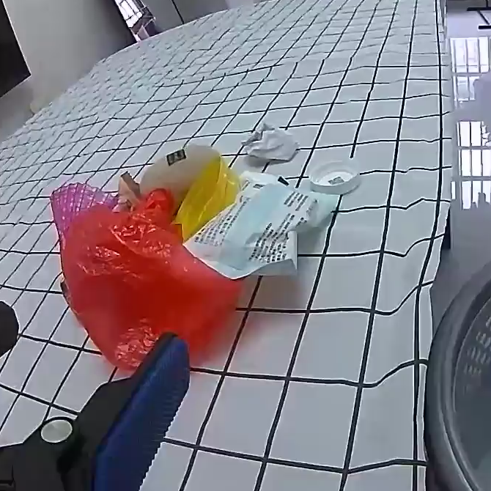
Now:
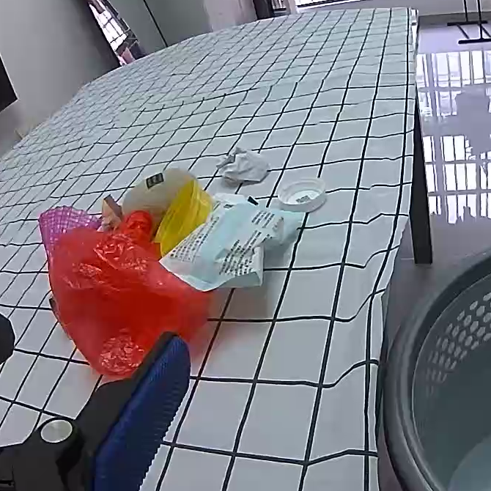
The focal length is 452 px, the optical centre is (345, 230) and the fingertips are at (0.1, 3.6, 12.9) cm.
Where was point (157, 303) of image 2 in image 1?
[181, 291]
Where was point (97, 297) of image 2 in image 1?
[114, 283]
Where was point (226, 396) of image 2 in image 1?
[256, 394]
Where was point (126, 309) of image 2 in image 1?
[146, 297]
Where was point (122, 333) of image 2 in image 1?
[141, 323]
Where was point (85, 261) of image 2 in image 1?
[101, 244]
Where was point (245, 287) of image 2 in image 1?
[277, 275]
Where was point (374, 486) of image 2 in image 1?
out of view
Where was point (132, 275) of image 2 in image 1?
[153, 260]
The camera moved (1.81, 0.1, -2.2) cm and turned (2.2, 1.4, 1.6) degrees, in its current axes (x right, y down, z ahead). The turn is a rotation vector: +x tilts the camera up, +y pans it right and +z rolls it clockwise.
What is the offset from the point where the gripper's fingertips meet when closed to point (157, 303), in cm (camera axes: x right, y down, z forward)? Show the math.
Same point in image 1: (181, 291)
Lens distortion: too large to triangulate
Depth ≈ 24.1 cm
Right of the camera ≈ -10.7 cm
Down from the camera ≈ 4.2 cm
From the fingertips = (right, down, depth) − fingertips = (-10.7, 4.2, 24.1) − (0.1, 3.6, 12.9) = (-10.8, 0.6, 11.2) cm
Between the fingers? no
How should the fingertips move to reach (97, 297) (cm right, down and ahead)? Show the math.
Same point in image 1: (114, 283)
Lens distortion: too large to triangulate
Depth ≈ 22.8 cm
Right of the camera ≈ -14.2 cm
Down from the camera ≈ 3.8 cm
From the fingertips = (right, down, depth) − fingertips = (-14.2, 3.8, 22.8) − (0.1, 3.6, 12.9) = (-14.3, 0.2, 9.9) cm
Between the fingers? no
